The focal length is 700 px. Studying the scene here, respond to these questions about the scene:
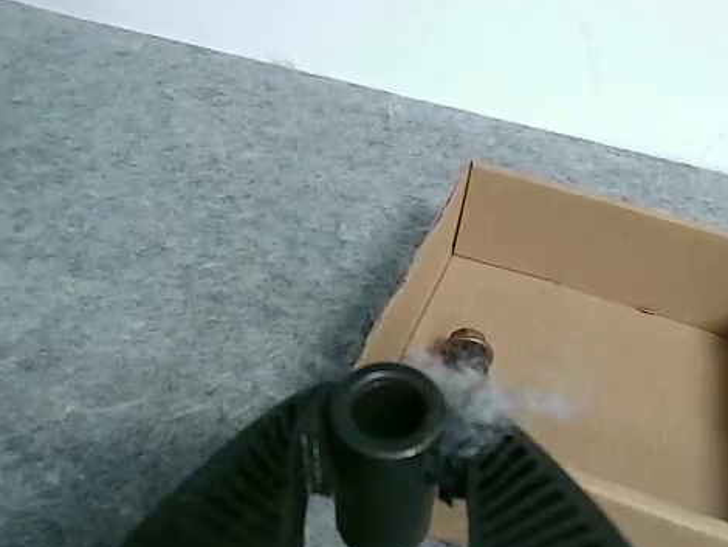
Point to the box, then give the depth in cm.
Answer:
[643,270], 30.4 cm

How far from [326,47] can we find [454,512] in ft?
1.136

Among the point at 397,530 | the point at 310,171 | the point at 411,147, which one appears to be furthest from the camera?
the point at 411,147

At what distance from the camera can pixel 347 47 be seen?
0.465m

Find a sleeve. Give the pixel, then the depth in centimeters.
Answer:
[383, 495], 11.0 centimeters

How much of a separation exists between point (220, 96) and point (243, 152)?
0.068 m

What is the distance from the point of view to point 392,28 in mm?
448

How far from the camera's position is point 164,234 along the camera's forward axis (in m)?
0.330

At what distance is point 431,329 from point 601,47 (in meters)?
0.233

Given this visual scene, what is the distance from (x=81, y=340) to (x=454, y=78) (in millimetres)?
288

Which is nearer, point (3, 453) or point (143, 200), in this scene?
point (3, 453)

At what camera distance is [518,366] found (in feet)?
0.927

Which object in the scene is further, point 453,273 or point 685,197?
point 685,197

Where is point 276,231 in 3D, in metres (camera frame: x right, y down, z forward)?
(-0.042, -0.020, 0.340)

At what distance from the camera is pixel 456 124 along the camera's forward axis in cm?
44.7

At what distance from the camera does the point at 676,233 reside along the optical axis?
0.289m

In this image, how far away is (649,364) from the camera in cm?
29.0

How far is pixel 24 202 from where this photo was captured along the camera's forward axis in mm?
339

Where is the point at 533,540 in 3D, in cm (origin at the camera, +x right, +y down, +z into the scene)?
(2.2, 3.4, 8.8)
